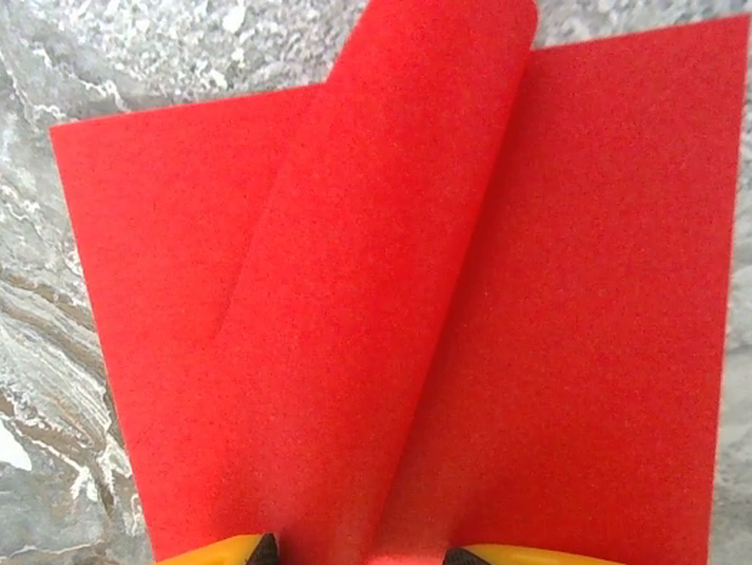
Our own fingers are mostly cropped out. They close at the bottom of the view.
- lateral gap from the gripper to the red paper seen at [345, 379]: 4 mm to the left
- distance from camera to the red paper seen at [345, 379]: 73 mm
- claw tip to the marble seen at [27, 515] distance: 66 mm
